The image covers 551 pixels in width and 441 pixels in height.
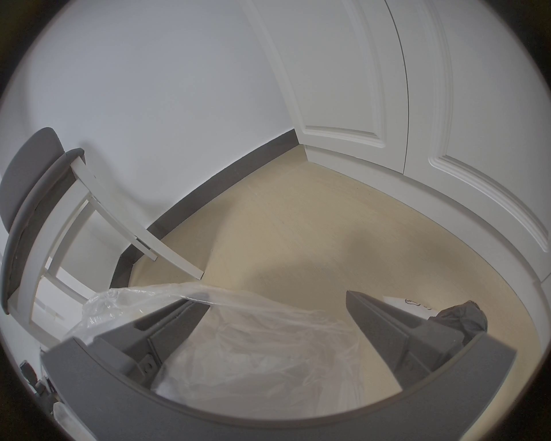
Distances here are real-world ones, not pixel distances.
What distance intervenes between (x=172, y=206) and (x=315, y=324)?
0.731 metres

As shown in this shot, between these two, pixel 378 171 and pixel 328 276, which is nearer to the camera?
pixel 328 276

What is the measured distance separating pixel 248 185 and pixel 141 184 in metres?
0.486

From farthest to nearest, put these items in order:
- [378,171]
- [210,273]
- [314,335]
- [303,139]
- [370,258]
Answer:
1. [303,139]
2. [210,273]
3. [378,171]
4. [370,258]
5. [314,335]

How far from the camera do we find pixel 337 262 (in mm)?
285

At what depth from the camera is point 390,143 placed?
0.235 m

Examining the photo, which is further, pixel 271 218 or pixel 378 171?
pixel 271 218

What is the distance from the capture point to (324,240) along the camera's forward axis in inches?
13.03

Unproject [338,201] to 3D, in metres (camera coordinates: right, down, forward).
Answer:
(0.173, -0.054, 0.392)

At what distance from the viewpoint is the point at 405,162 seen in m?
0.229

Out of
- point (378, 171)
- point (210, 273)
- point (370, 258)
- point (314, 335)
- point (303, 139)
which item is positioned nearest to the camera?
point (314, 335)

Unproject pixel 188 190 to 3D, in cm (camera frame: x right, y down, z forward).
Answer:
(-40.6, -14.3, 62.2)

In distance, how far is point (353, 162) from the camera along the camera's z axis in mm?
378

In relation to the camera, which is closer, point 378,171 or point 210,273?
point 378,171

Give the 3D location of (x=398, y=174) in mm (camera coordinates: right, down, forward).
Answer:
(277, -105, 267)

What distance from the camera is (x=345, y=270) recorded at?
10.56 inches

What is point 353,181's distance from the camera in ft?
1.384

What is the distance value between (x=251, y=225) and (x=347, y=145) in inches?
14.14

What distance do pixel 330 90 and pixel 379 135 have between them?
156 millimetres

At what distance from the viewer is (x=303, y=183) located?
19.88 inches

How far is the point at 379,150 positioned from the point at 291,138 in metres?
0.547

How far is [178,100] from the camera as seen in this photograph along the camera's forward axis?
408 mm

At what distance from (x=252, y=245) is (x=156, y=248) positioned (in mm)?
246
